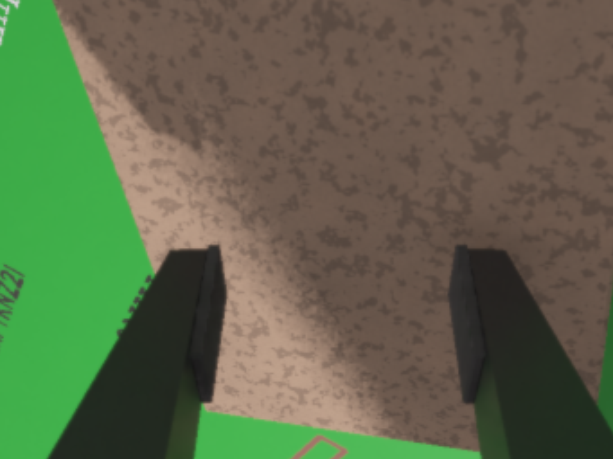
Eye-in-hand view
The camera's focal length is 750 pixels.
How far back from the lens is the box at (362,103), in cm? 11.9 cm
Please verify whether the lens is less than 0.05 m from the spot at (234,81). No
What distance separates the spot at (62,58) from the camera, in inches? 7.6 in
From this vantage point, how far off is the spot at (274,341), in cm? 16.4 cm
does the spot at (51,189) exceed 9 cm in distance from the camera Yes
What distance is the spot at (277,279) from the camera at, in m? 0.151 m
